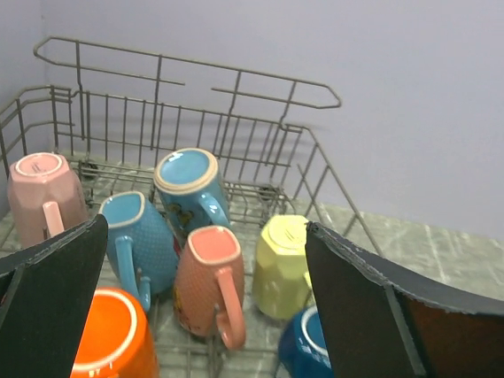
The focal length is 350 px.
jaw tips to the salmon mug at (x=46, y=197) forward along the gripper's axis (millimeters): 142
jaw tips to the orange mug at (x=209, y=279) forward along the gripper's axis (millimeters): 61
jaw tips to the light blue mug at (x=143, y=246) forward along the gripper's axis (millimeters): 97
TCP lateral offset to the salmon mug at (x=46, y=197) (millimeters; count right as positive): -181
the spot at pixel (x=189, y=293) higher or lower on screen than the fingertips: lower
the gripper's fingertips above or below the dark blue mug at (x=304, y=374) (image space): above
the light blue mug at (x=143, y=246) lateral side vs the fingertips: left
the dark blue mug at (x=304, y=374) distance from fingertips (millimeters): 194
